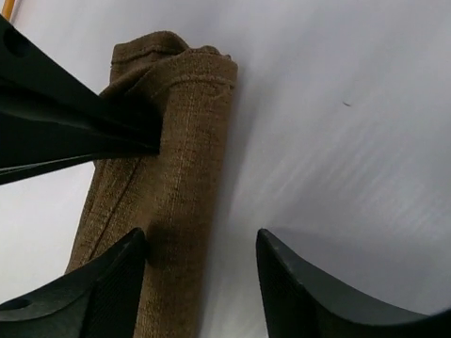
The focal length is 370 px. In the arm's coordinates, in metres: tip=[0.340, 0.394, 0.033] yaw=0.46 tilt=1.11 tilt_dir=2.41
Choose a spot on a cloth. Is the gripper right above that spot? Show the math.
Cloth: at (181, 155)
Where the gripper would land: (198, 237)
Error right in the image ≈ -0.002 m
Error up in the image ≈ 0.032 m
Image right, in the arm's axes = (cos(yaw), sin(yaw)) = (cos(0.46), sin(0.46)) = (0.896, 0.444)
Image up, in the arm's axes = (-sin(yaw), cos(yaw)) = (-0.444, 0.896)
Move = error right × image right + error up × image up = -0.002 × (0.896, 0.444) + 0.032 × (-0.444, 0.896) = (-0.016, 0.028) m
Target = tip + move = (0.340, 0.394) + (-0.016, 0.028) = (0.324, 0.422) m
Length of the move = √((-0.016)² + 0.028²) = 0.032 m
Lined up (within 0.02 m)? 0.032 ≥ 0.02, so no
